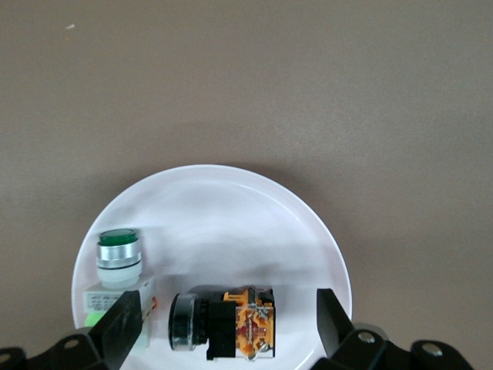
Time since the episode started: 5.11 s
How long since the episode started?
It has been 5.11 s since the episode started.
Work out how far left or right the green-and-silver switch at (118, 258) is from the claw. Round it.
The side-to-side move that centers the gripper on the green-and-silver switch at (118, 258) is 7 cm left.
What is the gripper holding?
nothing
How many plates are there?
There is one plate.
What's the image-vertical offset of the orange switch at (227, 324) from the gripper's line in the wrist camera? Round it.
On the wrist cam picture, the orange switch at (227, 324) is away from where the fingers aim, vertically, by 3 cm down.
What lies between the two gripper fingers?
a black and orange push-button switch
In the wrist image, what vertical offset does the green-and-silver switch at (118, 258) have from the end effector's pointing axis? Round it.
On the wrist cam picture, the green-and-silver switch at (118, 258) is away from where the fingers aim, vertically, by 1 cm up.
